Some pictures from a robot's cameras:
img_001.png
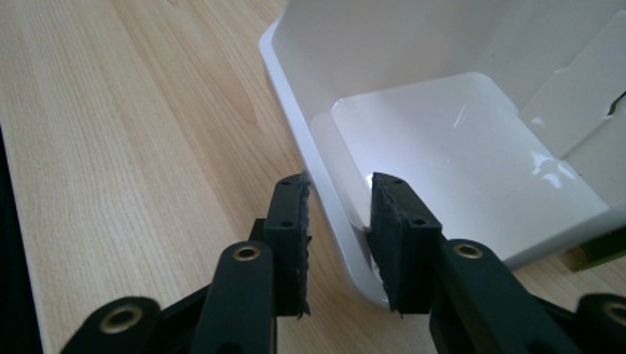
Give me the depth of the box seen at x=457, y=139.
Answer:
Approximately 19.4 cm.
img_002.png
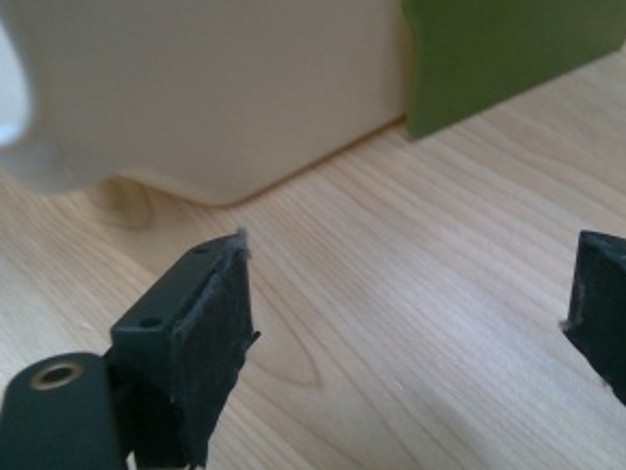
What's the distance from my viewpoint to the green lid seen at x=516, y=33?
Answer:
Approximately 16.8 cm.
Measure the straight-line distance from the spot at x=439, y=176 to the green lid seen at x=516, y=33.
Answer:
Approximately 6.2 cm.
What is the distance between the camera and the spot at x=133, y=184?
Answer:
Approximately 17.2 cm.
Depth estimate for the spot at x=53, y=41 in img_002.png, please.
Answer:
Approximately 10.0 cm.
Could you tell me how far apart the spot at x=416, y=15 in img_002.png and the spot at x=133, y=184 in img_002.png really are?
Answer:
Approximately 11.1 cm.
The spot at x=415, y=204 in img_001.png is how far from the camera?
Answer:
Approximately 8.1 cm.
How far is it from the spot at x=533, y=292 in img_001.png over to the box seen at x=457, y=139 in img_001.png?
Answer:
Approximately 9.1 cm.
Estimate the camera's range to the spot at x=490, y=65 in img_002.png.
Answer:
Approximately 17.4 cm.
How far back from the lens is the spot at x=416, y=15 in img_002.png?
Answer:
Approximately 14.1 cm.
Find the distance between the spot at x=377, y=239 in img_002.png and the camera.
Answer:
Approximately 16.0 cm.
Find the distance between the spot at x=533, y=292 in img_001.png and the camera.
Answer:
Approximately 14.7 cm.
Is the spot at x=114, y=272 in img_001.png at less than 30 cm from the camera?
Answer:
Yes.
